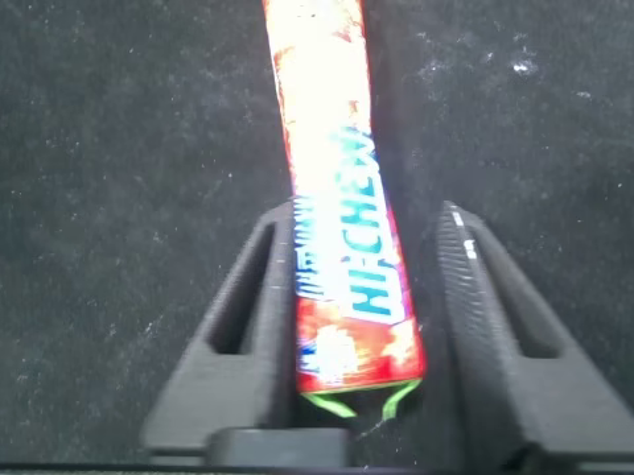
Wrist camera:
The red candy stick located at (336, 211) has a depth from the camera of 0.101 m.
In the real scene, the surface at (119, 32) and the red candy stick located at (336, 211) are separated by 0.102 m, point to point.
The distance from the camera to the surface at (74, 297) comes out to 0.122 m.
The 3D distance between the surface at (175, 250) and the surface at (289, 136) comes to 0.046 m.
